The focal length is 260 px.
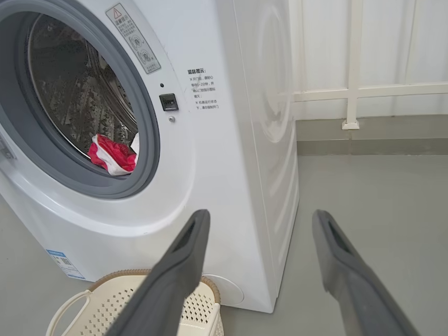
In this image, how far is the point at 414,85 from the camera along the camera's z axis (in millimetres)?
944

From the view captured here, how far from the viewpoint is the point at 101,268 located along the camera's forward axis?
0.657 meters

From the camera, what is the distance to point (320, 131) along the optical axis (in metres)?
1.121

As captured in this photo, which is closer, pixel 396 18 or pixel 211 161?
pixel 211 161

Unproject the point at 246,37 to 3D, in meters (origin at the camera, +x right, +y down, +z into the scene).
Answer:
(0.030, -0.169, 0.336)

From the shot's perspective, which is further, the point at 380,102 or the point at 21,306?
the point at 380,102

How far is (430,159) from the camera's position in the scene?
0.875 metres

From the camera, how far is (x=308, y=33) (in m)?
1.037

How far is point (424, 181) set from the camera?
78.5 centimetres

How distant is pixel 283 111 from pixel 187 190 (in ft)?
0.945

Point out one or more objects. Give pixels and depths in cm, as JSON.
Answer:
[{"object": "white railing", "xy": [443, 85], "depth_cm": 90.5}]

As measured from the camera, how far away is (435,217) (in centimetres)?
65.0

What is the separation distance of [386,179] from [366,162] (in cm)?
12.9

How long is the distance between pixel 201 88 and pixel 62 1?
8.20 inches

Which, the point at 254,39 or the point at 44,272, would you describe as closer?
the point at 254,39

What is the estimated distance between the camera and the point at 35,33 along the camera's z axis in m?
0.481

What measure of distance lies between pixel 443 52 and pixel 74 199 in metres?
1.301

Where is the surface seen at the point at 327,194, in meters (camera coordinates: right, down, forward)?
(0.355, 0.093, 0.851)
